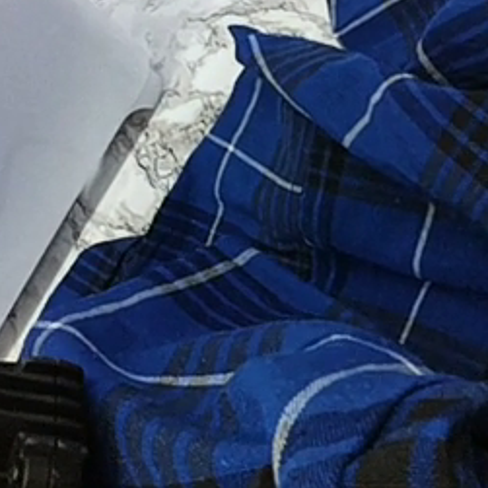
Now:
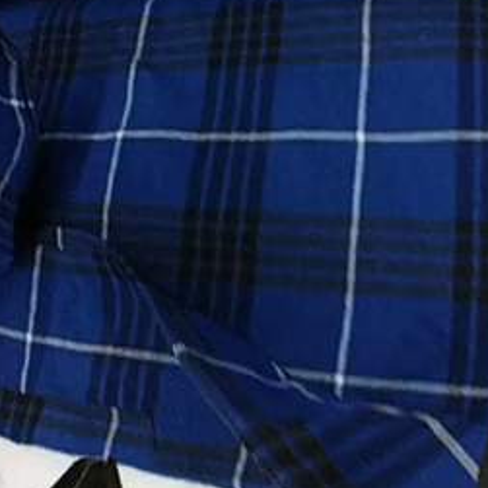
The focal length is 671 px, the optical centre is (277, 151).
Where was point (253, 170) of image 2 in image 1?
out of view
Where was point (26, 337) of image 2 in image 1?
out of view
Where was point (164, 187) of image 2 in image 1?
out of view
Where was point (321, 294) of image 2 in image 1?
out of view
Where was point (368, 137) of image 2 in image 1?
out of view
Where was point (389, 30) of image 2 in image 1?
out of view
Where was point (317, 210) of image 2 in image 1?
out of view
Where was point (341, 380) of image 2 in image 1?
out of view
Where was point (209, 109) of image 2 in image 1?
out of view
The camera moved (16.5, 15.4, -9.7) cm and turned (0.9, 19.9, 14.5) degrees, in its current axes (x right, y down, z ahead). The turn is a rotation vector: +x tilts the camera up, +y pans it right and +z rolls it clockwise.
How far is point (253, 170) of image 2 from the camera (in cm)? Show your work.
In image 1: out of view, so can't triangulate
Estimated depth ≈ 31.0 cm
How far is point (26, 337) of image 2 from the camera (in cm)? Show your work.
In image 1: out of view, so can't triangulate
Estimated depth ≈ 31.9 cm
